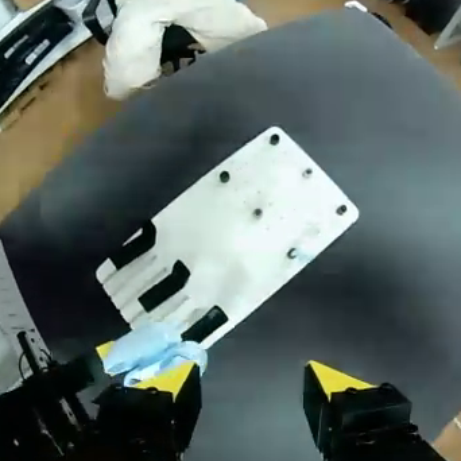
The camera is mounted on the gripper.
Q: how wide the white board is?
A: About 6.2 inches, judging by the image.
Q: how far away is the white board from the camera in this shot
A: Depth: 12.9 inches.
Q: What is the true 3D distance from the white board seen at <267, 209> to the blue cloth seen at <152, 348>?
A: About 9.0 inches, straight-line.
